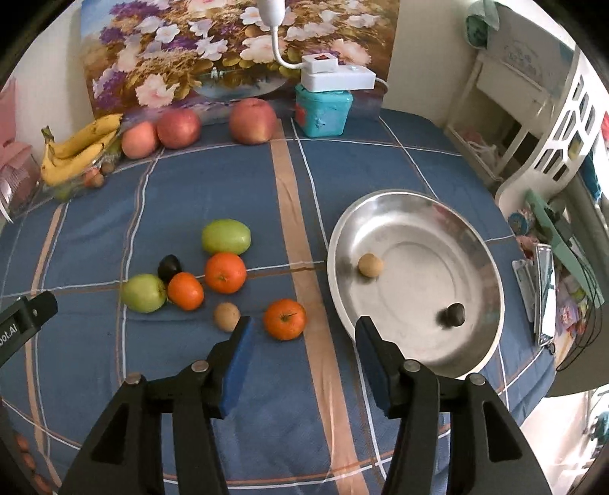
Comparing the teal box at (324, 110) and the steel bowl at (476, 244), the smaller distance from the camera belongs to the steel bowl.
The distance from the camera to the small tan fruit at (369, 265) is 24 centimetres.
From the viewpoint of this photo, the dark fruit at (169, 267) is 21 centimetres away.
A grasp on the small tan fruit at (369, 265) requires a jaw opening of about 3 centimetres.
